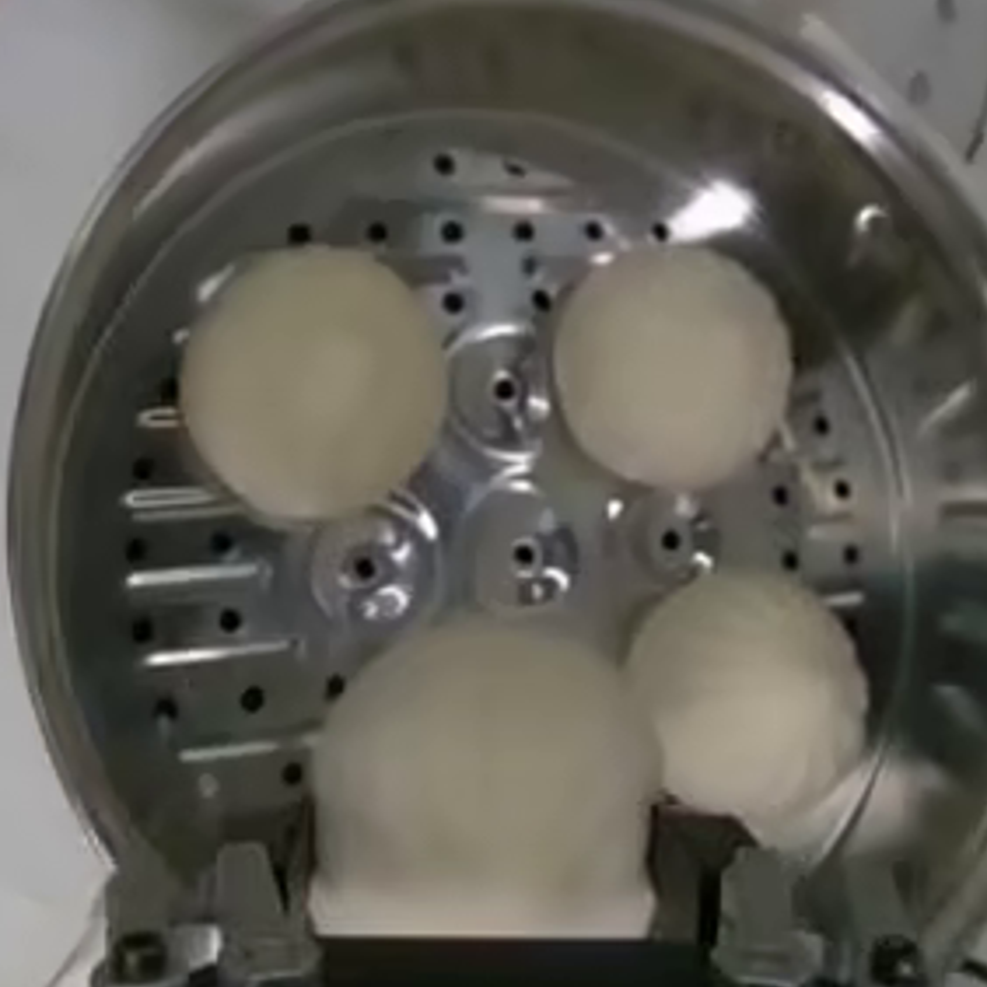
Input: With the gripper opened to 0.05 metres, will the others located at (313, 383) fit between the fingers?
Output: nope
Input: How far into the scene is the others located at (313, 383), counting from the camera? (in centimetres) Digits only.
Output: 31
